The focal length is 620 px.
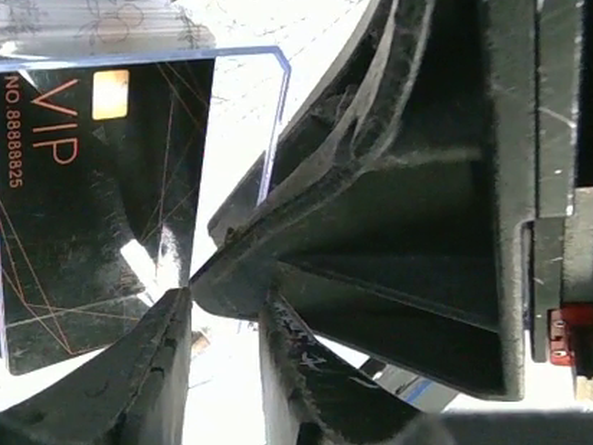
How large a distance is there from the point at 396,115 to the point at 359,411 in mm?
41

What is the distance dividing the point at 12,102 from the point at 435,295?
9.1 cm

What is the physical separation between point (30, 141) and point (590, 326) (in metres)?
0.11

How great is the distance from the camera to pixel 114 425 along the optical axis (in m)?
0.07

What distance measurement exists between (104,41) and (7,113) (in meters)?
0.03

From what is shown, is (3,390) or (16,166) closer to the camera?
(16,166)

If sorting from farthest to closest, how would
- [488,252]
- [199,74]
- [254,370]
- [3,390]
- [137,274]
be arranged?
[254,370], [3,390], [137,274], [199,74], [488,252]

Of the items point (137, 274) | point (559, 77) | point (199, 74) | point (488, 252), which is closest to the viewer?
point (559, 77)

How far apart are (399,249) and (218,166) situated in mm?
110

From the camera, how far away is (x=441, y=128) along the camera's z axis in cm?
9.4

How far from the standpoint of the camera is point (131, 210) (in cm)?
15.0

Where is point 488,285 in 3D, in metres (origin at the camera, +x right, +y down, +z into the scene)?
(0.035, 0.012, 0.119)

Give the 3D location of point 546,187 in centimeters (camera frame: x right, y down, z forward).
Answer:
(3.4, -0.5, 8.9)

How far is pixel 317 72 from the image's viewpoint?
231mm

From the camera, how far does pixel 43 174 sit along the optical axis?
130 millimetres

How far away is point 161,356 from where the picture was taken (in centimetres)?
9.9

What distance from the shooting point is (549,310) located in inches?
4.64

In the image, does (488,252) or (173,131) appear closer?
(488,252)

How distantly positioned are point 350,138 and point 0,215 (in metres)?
0.08

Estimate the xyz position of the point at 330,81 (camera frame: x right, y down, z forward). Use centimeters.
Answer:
(0.7, -3.1, 13.6)

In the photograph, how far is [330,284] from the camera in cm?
14.0

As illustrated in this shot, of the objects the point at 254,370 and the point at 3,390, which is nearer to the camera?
the point at 3,390

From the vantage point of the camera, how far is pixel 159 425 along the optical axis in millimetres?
86
